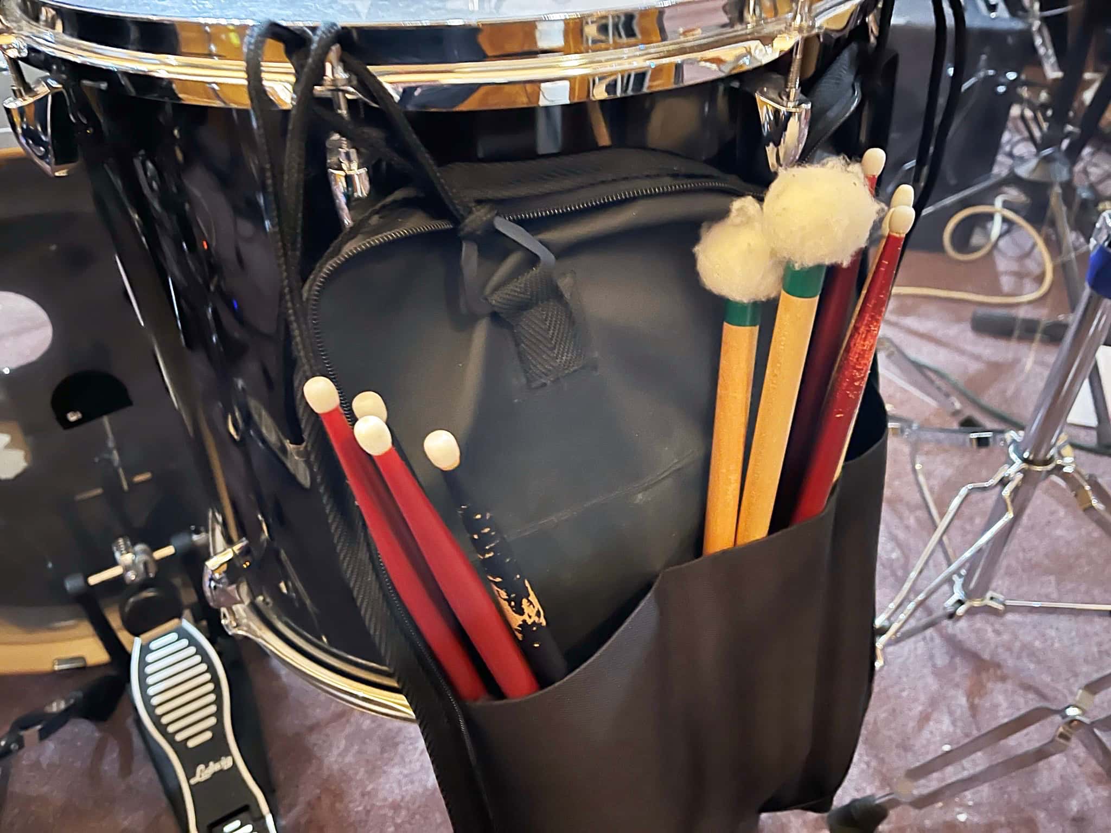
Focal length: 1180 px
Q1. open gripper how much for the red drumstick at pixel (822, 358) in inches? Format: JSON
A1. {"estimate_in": 0.5}

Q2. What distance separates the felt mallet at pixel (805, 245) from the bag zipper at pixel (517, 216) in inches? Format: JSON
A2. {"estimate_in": 4.6}

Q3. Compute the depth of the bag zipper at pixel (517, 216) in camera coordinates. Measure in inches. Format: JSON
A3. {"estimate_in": 18.9}

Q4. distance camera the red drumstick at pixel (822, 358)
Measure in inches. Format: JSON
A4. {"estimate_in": 22.2}

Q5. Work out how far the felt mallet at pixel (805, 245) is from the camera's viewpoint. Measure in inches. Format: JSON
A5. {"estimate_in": 18.4}

